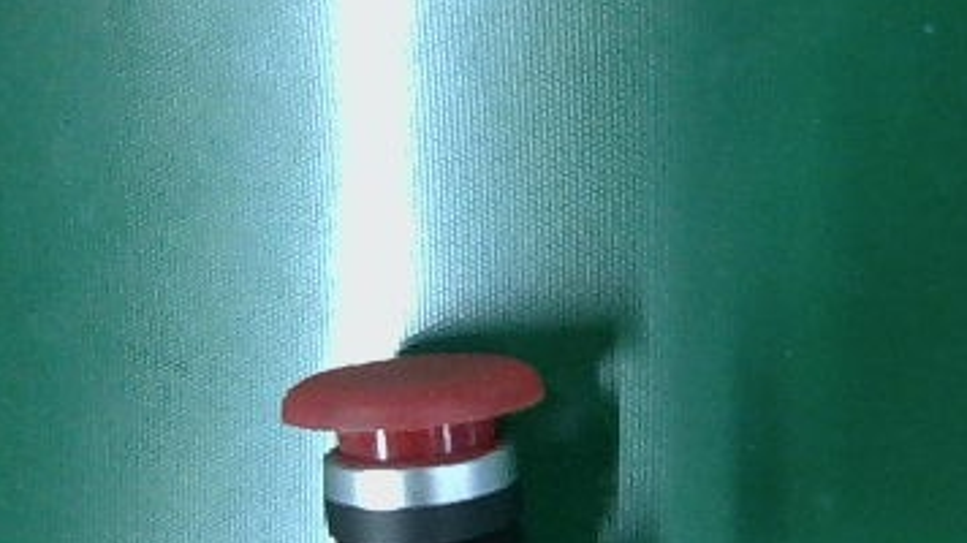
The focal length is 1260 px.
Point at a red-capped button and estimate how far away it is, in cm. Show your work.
Pixel: (406, 411)
Edge pixels: (283, 417), (530, 405)
Apparent size = sqrt((530 - 283)^2 + (417 - 405)^2) = 247 px
Real size ≈ 3.6 cm
Distance from the camera = focal length * real size / apparent size = 1260 * 3.6 / 247 = 18.4 cm
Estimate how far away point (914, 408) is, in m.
0.19
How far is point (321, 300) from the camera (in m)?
0.21
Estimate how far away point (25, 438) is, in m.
0.23
